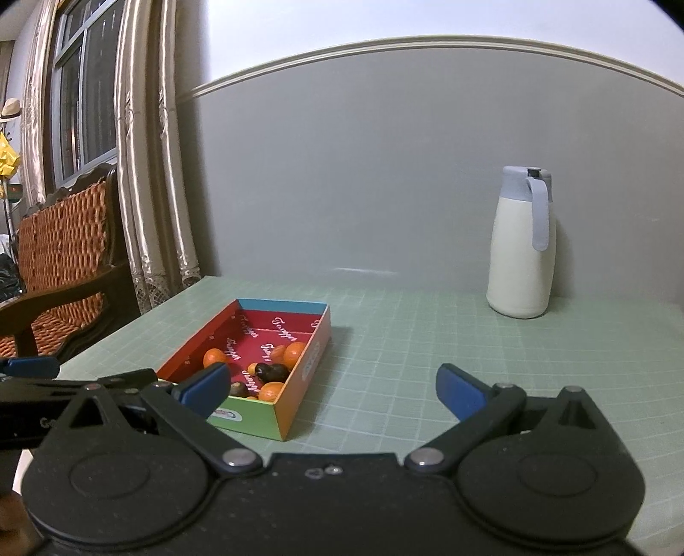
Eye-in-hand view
is the spot at 430,234 nearer to camera compared to the spot at 322,451
Reply YES or NO. -> NO.
camera to the spot at 344,268 distance pls -> Around 76.4 cm.
Compute the norm of the vector from the spot at 430,234 to the spot at 280,40. -> Around 61.9 cm.
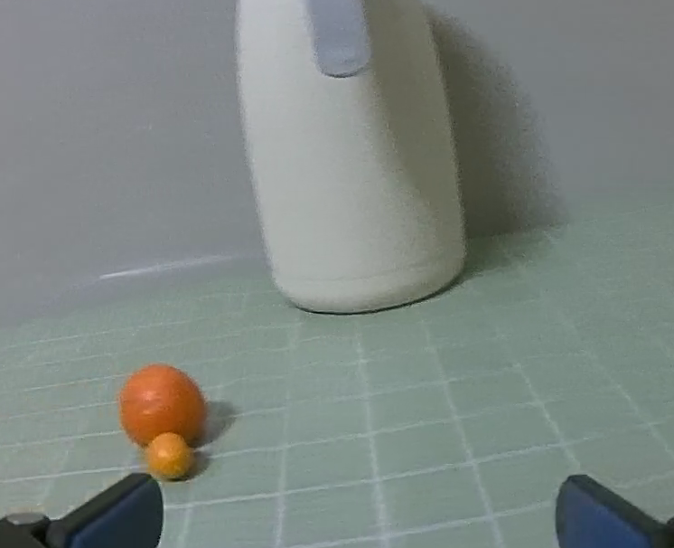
is the spot at 362,546 nearer to camera compared to the spot at 630,138
Reply YES or NO. -> YES.
camera to the spot at 591,534 distance pls -> Around 11.2 cm.
Compute the norm of the vector from the spot at 362,546 to the spot at 591,534. -> Around 11.8 cm.
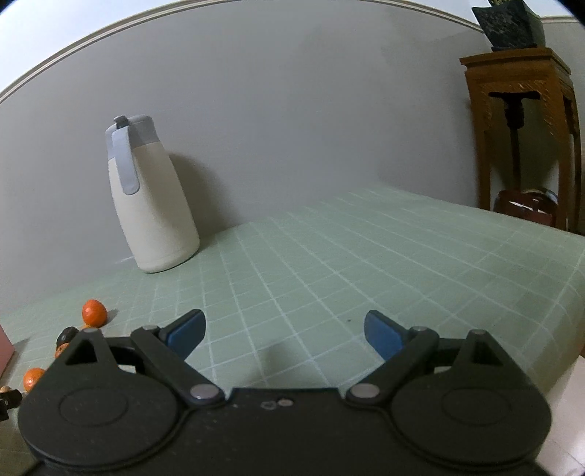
is the spot at 234,379 nearer to camera compared to the spot at 158,127
Reply YES or NO. -> YES.
camera to the spot at 207,67 distance pls -> Around 47.0 cm.
Compute the norm of the vector from the spot at 255,367 to the spot at 207,67. -> Around 56.7 cm.
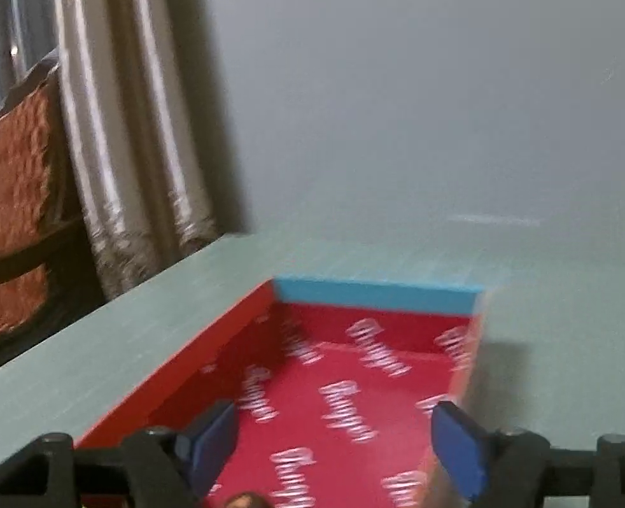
is the spot at 296,365 nearer to camera compared to the spot at 550,167
Reply YES or NO. -> YES.
camera to the spot at 328,160 distance pls -> Around 65.8 cm.
Compute the norm of the vector from the spot at 97,470 to the spot at 203,35. -> Around 76.1 cm.
